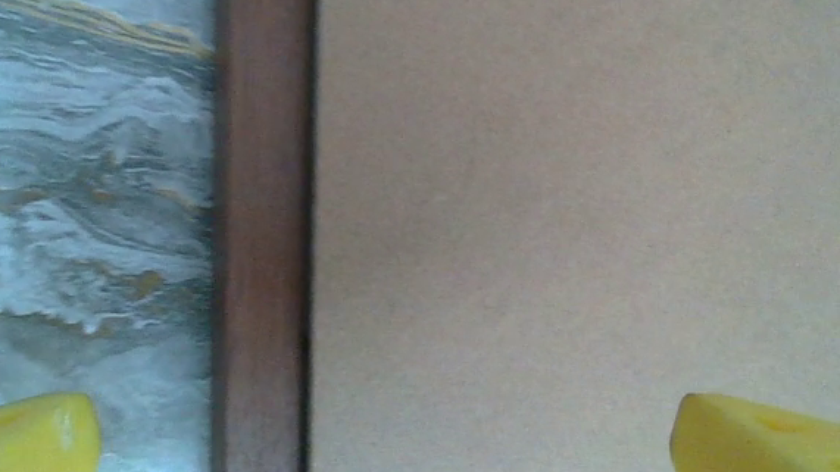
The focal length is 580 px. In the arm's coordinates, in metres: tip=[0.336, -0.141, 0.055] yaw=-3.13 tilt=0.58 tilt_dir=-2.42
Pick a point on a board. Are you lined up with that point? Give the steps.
Board: pixel (561, 181)
Going straight down, the gripper lands at: (314, 363)
Gap right in the image ≈ 0.060 m
Gap up in the image ≈ 0.038 m
Image right, in the arm's axes = (cos(yaw), sin(yaw)) = (cos(-3.13), sin(-3.13)) = (-1.000, -0.012)
Image up, in the arm's axes = (-sin(yaw), cos(yaw)) = (0.012, -1.000)
Move = gap right * image right + gap up * image up = 0.060 * (-1.000, -0.012) + 0.038 * (0.012, -1.000) = (-0.060, -0.039) m
New position = tip + move = (0.336, -0.141) + (-0.060, -0.039) = (0.276, -0.180) m
Length of the move = sqrt((-0.060)^2 + (-0.039)^2) = 0.072 m
Lined up (within 0.02 m)? 0.072 >= 0.02, so no
